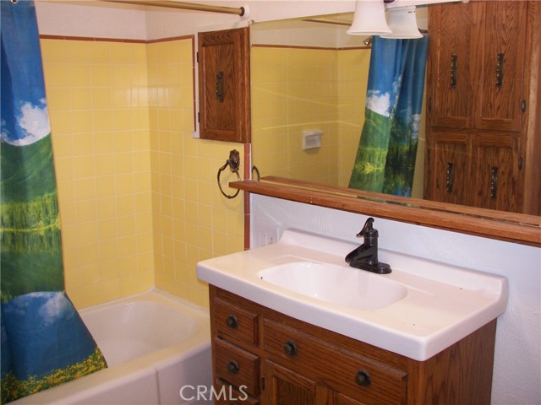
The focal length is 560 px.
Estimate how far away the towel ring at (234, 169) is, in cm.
250.5
